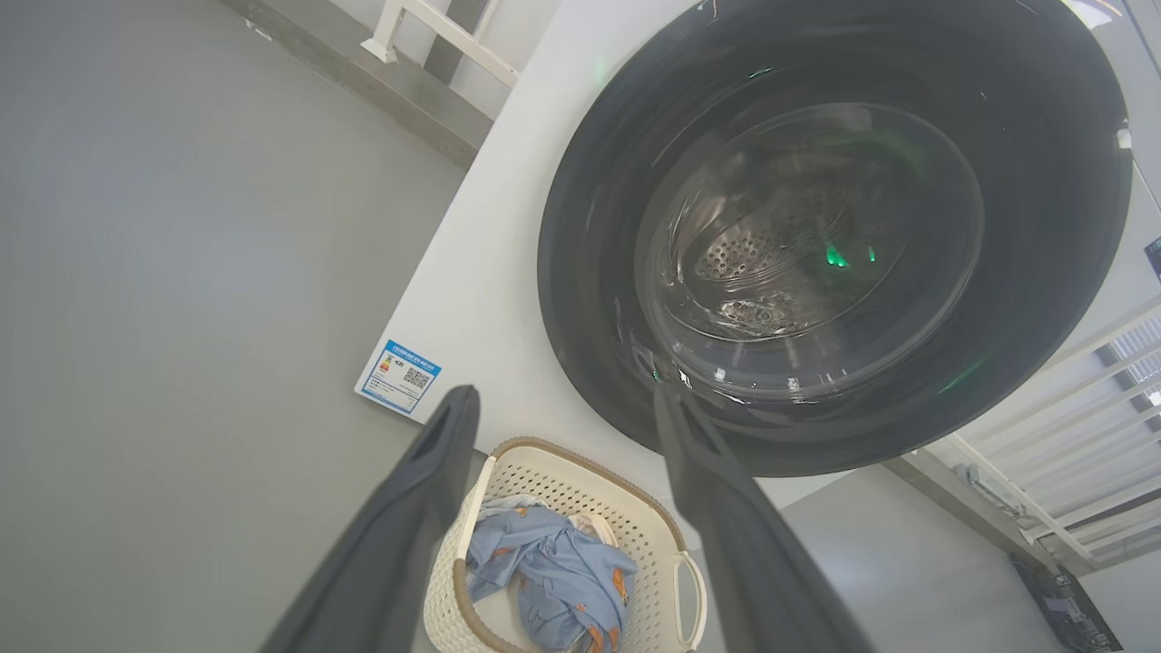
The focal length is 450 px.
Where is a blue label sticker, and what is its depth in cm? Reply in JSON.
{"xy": [401, 377], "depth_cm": 51.0}
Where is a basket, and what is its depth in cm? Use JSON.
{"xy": [530, 468], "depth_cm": 53.2}
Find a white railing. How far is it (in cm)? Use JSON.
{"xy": [465, 42], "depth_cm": 85.0}
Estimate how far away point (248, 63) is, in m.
0.824
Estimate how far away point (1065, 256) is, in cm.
34.0
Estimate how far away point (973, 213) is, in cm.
36.6
